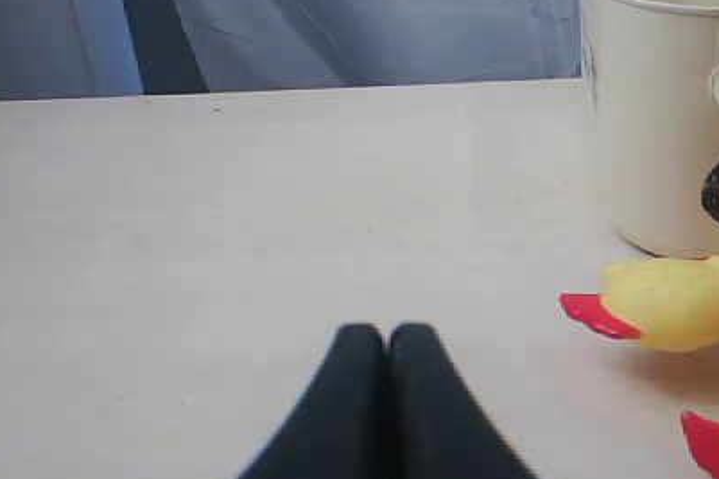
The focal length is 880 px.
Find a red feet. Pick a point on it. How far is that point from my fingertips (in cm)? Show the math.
Where the fingertips would meet: at (392, 384), depth ≈ 12.0 cm
Red feet: at (583, 307), depth ≈ 38.3 cm
Ahead = object depth - fingertip depth = 38.3 - 12.0 = 26.3 cm
Right of the fingertips ≈ 8.7 cm
Down from the fingertips ≈ 3.7 cm
Total distance = √(ahead² + right² + down²) = √(26.3² + 8.7² + 3.7²) = 27.9 cm
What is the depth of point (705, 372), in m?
0.400
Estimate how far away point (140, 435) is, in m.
0.391
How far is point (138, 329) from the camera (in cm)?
45.7
